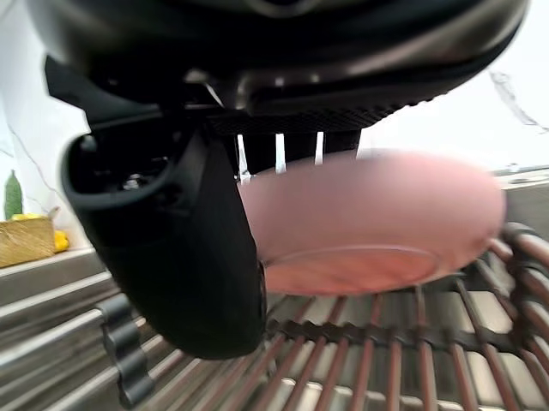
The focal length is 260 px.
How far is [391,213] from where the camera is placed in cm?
10.1

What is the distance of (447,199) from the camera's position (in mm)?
98

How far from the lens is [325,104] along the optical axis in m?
0.062

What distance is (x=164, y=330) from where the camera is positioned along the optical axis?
7.1 cm

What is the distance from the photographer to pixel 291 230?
104 mm

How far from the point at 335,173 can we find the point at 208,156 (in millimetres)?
55

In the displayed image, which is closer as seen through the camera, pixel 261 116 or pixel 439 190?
pixel 261 116

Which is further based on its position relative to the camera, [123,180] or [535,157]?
[535,157]

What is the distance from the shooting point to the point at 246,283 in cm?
7.8

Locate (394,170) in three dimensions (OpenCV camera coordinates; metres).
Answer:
(0.042, -0.014, 0.096)

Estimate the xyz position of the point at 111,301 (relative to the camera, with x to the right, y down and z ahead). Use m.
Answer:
(-0.101, 0.056, 0.156)

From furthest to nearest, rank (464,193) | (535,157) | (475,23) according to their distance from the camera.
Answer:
(535,157) → (464,193) → (475,23)

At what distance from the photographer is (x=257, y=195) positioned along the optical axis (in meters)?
0.105

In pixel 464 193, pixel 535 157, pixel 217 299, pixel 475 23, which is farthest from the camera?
pixel 535 157

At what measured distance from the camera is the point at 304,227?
103mm

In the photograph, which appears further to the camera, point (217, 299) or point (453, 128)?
point (453, 128)

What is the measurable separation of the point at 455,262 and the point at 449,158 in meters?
0.052

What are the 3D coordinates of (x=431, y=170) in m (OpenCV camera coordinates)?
(0.055, -0.014, 0.094)

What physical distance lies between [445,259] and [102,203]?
130 millimetres

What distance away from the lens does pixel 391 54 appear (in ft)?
0.155

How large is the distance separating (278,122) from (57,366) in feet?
0.514

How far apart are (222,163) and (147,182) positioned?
22mm
